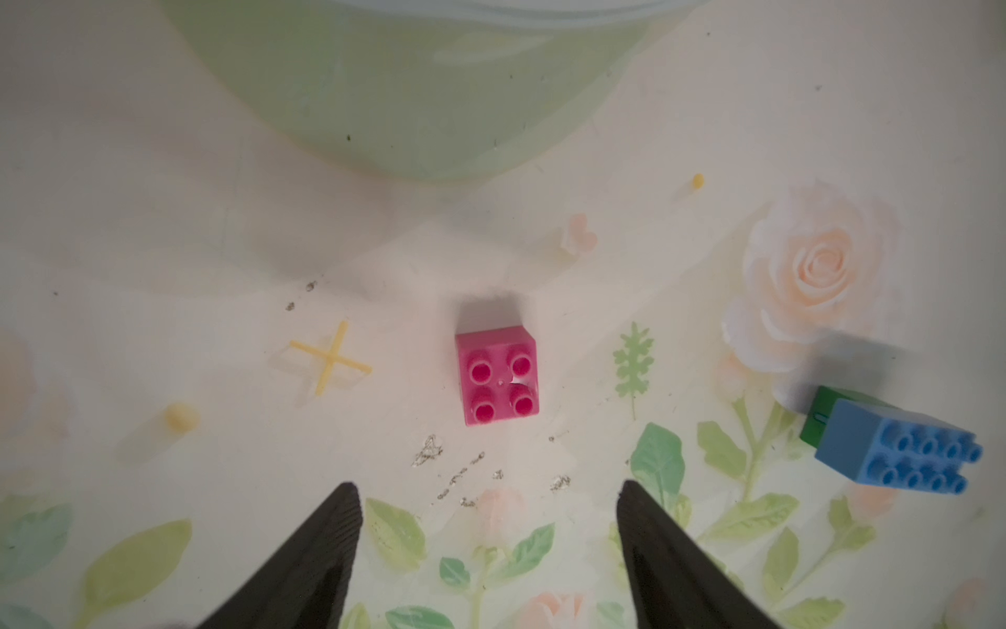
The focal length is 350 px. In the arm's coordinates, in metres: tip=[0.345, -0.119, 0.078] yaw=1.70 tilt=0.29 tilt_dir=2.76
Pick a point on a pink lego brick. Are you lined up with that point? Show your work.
Pink lego brick: at (499, 375)
Spot straight below the gripper: (475, 412)
Error right in the image ≈ 0.010 m
Error up in the image ≈ 0.013 m
Image right, in the arm's axes = (cos(yaw), sin(yaw)) = (cos(1.70), sin(1.70)) = (-0.129, 0.992)
Image up, in the arm's axes = (-sin(yaw), cos(yaw)) = (-0.992, -0.129)
Move = error right × image right + error up × image up = 0.010 × (-0.129, 0.992) + 0.013 × (-0.992, -0.129) = (-0.014, 0.008) m
Goal = tip + move = (0.345, -0.119) + (-0.014, 0.008) = (0.331, -0.111) m
Distance to move = √((-0.014)² + 0.008²) = 0.016 m
Lined up (within 0.02 m)? 0.016 < 0.02, so yes
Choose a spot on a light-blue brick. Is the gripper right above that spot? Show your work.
Light-blue brick: at (893, 447)
Spot straight below the gripper: (475, 412)
Error right in the image ≈ 0.189 m
Error up in the image ≈ -0.025 m
Image right, in the arm's axes = (cos(yaw), sin(yaw)) = (cos(1.70), sin(1.70)) = (-0.129, 0.992)
Image up, in the arm's axes = (-sin(yaw), cos(yaw)) = (-0.992, -0.129)
Move = error right × image right + error up × image up = 0.189 × (-0.129, 0.992) + (-0.025) × (-0.992, -0.129) = (0.000, 0.191) m
Goal = tip + move = (0.345, -0.119) + (0.000, 0.191) = (0.345, 0.072) m
Distance to move = √(0.000² + 0.191²) = 0.191 m
Lined up (within 0.02 m)? 0.191 ≥ 0.02, so no
